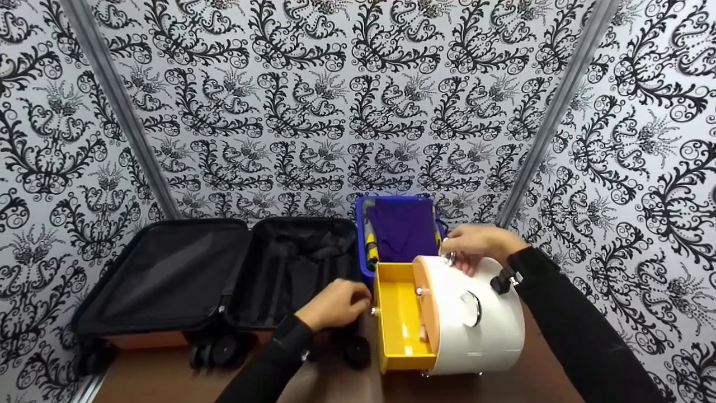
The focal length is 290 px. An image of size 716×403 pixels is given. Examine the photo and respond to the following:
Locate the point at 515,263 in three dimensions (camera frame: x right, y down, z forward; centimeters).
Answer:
(28.0, 11.3, 51.3)

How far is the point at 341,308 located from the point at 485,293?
0.279 m

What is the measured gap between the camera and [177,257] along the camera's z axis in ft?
2.654

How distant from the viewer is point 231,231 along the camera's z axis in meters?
0.872

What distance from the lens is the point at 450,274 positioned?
59.3 cm

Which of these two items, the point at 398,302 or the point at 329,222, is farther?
the point at 329,222

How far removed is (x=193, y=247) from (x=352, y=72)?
0.652 m

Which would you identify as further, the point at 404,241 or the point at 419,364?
the point at 404,241

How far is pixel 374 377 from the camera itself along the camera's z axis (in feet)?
2.198

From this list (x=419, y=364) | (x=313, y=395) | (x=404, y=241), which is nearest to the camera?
(x=419, y=364)

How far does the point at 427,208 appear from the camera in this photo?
1.001 metres

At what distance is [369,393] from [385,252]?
1.084 ft

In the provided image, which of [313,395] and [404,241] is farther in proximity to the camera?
[404,241]

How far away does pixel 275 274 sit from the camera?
0.840 m

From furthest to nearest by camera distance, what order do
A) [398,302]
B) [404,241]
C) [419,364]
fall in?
1. [404,241]
2. [398,302]
3. [419,364]

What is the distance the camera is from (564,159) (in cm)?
83.6

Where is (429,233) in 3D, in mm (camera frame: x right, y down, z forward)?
(237, 109, 938)

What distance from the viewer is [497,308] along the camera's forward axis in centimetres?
55.0

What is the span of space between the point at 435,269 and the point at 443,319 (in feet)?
0.324

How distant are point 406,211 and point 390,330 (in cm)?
39.8

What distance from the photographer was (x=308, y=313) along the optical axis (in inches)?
21.67

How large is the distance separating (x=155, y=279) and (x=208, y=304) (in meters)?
0.190

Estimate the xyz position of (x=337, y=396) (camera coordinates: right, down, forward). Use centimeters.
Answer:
(-4.1, 42.5, 63.1)
